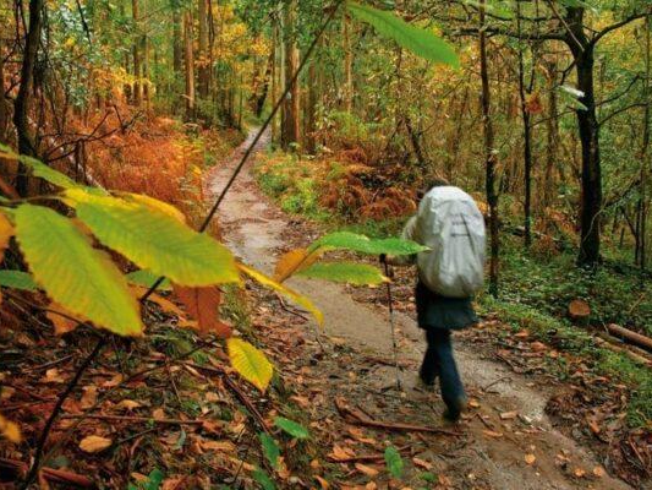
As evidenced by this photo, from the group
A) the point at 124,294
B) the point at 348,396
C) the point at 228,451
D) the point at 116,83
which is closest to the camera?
the point at 124,294

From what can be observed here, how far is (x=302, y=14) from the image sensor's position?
7528mm

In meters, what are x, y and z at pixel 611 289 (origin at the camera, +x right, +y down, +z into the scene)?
(4.97, 0.78, 9.10)

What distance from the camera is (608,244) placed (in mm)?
14874

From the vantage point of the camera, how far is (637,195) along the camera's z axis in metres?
9.40

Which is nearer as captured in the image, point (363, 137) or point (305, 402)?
point (305, 402)

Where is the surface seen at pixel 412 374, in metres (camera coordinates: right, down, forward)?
(0.87, 1.30, 5.30)

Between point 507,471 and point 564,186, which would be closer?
point 507,471

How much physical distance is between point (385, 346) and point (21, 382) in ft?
13.5

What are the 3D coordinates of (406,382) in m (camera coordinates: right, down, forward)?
(0.78, 1.33, 5.11)

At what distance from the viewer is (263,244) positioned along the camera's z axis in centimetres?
1034

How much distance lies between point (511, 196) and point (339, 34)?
6261 mm

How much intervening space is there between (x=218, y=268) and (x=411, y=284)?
7.97 m

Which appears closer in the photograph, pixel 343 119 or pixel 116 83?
pixel 116 83

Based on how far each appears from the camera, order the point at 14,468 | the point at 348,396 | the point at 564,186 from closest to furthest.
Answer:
the point at 14,468
the point at 348,396
the point at 564,186

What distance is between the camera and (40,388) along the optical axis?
264cm

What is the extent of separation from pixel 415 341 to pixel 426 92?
256 inches

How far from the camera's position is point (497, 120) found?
12.2 m

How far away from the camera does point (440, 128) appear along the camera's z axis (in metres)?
13.2

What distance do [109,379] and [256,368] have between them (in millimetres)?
2052

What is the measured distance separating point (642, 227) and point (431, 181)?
8.25 m

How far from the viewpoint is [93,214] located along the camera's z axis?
2.11 feet

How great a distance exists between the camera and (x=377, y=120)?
13.8m
